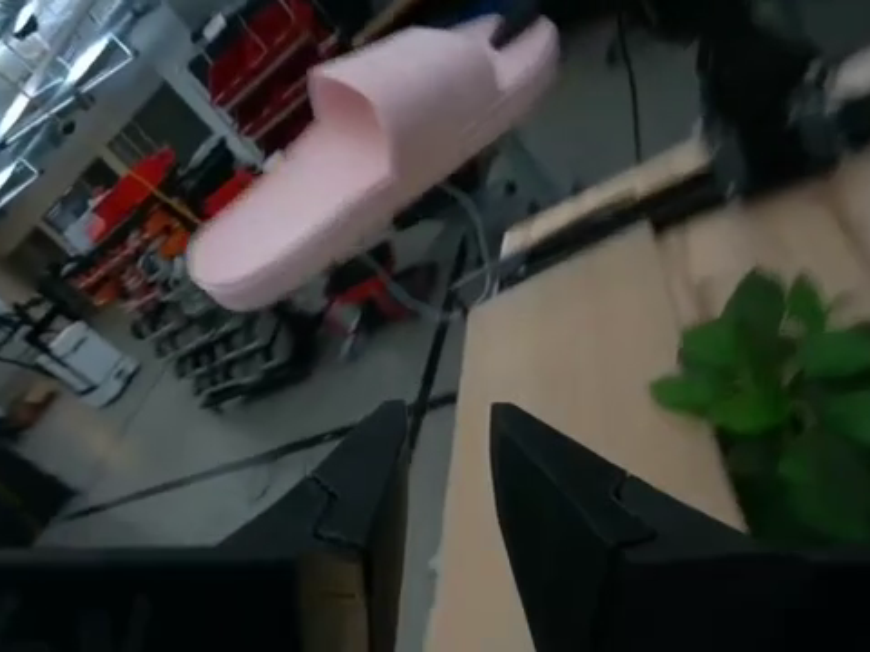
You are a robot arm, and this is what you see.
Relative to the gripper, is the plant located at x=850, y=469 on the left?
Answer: no
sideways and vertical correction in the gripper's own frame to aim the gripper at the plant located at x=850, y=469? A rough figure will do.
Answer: right 21 cm / down 11 cm
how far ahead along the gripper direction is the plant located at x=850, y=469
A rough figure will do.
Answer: 15 cm
